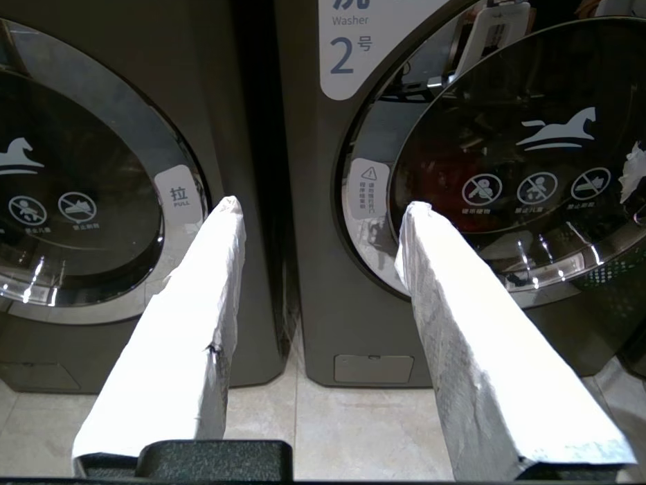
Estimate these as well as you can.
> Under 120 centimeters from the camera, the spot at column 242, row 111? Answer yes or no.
yes
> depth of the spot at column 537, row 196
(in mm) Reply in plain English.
The depth of the spot at column 537, row 196 is 692 millimeters.
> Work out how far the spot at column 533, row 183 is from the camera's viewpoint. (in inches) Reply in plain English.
The depth of the spot at column 533, row 183 is 27 inches.
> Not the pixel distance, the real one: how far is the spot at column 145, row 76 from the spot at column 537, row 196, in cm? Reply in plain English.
A string stretched from the spot at column 145, row 76 to the spot at column 537, row 196 would measure 56 centimeters.
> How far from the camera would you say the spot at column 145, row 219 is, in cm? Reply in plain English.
From the viewpoint of this photo, the spot at column 145, row 219 is 69 centimeters away.
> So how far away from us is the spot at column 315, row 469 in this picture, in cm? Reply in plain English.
From the lens, the spot at column 315, row 469 is about 94 centimeters away.
